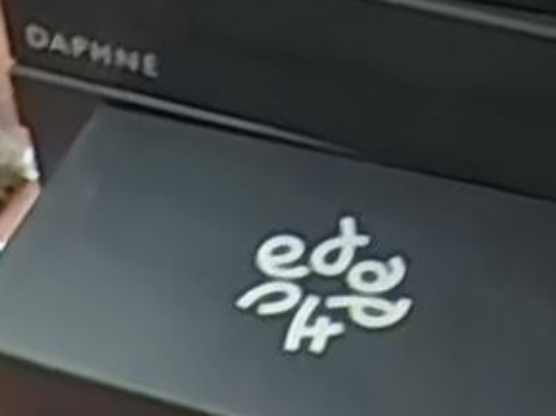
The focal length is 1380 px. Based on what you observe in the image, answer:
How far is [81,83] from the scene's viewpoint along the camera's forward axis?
685 mm

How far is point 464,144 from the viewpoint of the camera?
62.2 centimetres

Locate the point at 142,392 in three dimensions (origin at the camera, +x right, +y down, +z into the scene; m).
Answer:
(-0.055, 0.075, 0.560)

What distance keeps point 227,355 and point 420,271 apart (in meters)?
0.090

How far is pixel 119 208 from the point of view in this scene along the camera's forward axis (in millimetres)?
625

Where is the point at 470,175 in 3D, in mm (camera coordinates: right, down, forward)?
(87, -15, 638)

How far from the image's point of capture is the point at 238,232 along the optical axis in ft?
2.022

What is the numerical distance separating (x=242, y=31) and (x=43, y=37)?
11.3 cm

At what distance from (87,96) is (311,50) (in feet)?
0.454

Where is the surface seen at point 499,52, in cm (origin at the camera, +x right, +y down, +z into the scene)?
(9.1, -6.4, 57.8)

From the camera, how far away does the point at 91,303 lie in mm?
590

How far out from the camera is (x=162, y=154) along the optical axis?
25.69 inches

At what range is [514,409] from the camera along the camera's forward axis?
1.812ft

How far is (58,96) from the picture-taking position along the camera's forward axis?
0.696 m

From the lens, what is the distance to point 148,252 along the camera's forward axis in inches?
24.18

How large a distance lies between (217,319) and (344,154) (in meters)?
0.112

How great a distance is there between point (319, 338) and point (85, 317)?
99mm
